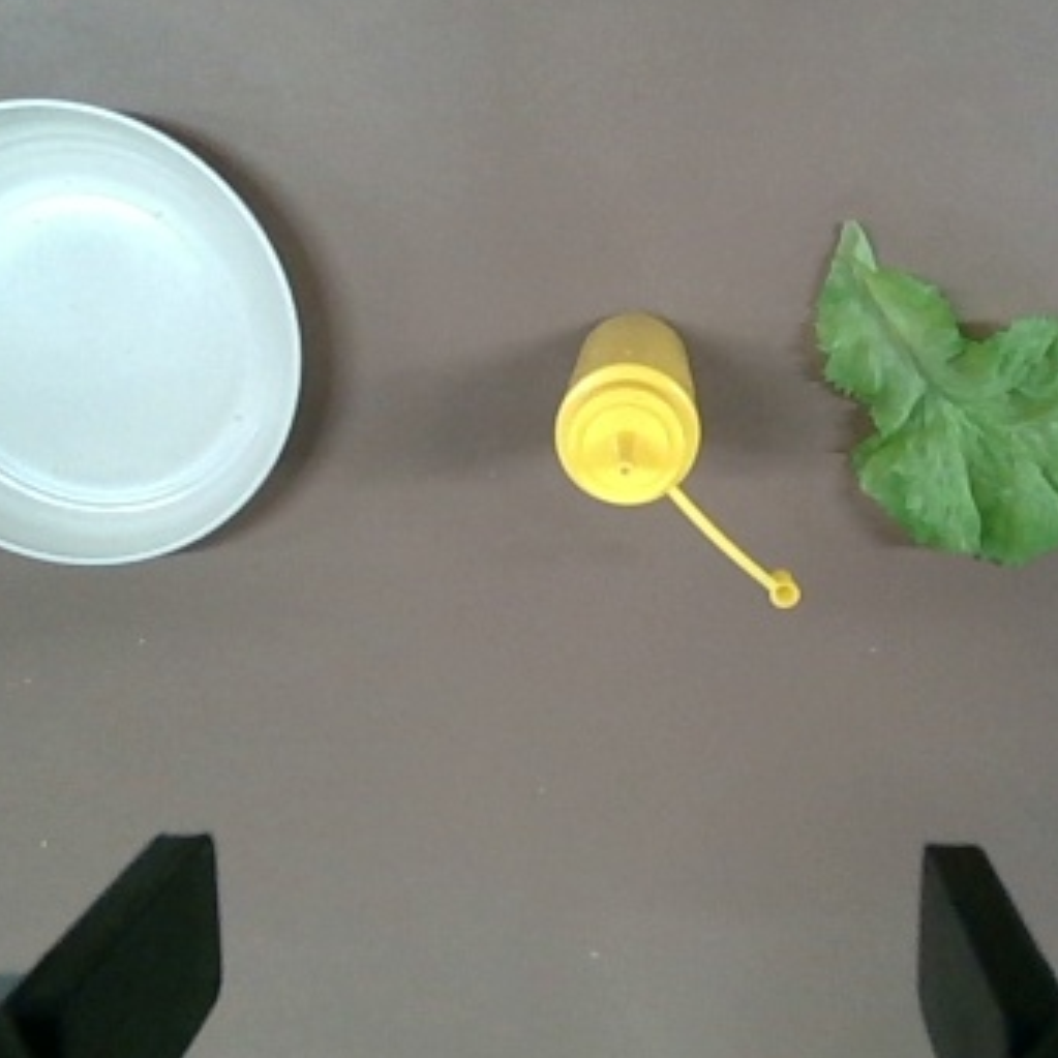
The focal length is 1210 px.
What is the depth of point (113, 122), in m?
0.480
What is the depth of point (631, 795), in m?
0.584
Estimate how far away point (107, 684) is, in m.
0.568
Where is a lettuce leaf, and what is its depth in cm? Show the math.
Position in the image: (978, 414)
Edge pixels: (896, 522), (987, 332)
Span in the image = sqrt((987 - 896)**2 + (522 - 332)**2) = 211 px
Physical span ~ 9.0 cm
Depth = focal length * physical span / span in the image = 1210 * 9.0 / 211 = 51.6 cm
